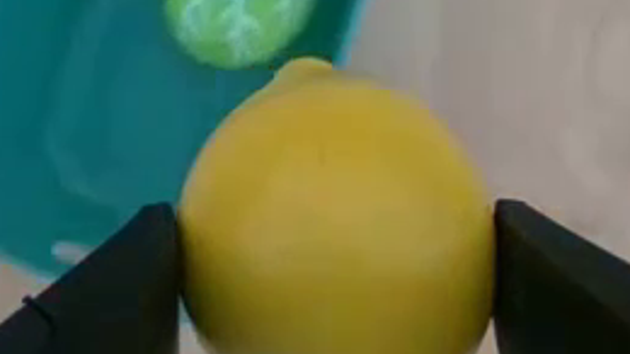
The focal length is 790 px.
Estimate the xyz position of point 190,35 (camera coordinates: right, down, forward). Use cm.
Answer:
(-3.9, -4.4, 23.5)

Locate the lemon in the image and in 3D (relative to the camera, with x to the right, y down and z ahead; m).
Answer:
(333, 258), at (0.002, 0.009, 0.092)

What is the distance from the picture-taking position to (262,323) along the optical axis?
9.3 cm

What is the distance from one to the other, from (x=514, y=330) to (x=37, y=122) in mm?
211

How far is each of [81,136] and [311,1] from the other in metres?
0.100

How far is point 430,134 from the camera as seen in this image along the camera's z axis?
10.3cm

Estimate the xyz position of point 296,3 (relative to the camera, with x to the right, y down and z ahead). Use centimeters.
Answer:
(-0.6, -5.2, 23.2)

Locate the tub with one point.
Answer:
(170, 27)

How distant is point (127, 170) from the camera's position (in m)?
0.279

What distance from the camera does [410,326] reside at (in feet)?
0.304

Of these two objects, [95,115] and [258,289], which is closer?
[258,289]

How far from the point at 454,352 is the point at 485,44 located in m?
0.197

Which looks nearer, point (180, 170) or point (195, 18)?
point (195, 18)

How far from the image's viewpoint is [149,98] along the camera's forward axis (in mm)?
276

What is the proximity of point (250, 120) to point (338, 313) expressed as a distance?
0.029 meters

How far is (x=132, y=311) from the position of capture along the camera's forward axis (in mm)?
74

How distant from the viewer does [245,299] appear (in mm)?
94

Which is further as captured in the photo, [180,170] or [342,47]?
[180,170]

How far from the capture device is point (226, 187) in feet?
0.321
